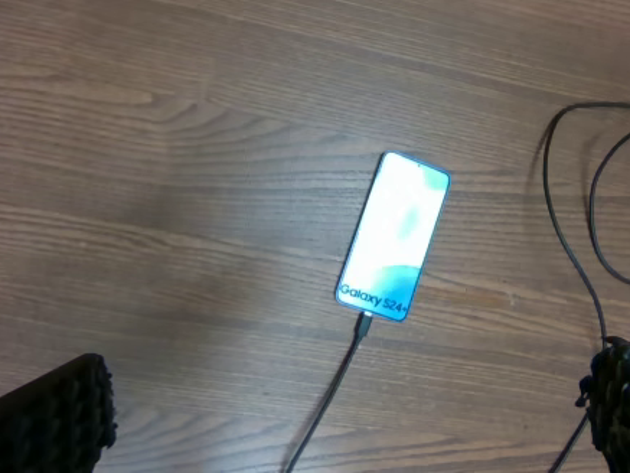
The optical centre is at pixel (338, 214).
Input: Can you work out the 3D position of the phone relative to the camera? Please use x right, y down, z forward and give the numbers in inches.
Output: [2.6, -0.4, 18.4]
